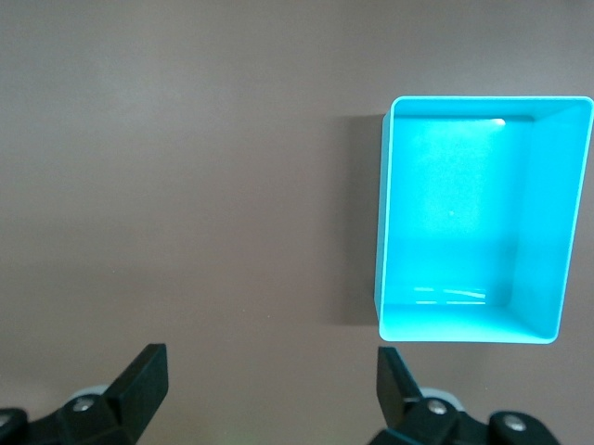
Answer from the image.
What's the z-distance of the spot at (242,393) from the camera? roughly 626 mm
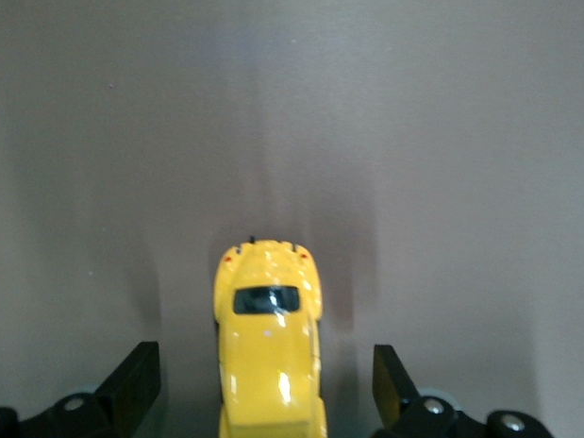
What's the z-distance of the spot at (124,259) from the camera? roughly 166 mm
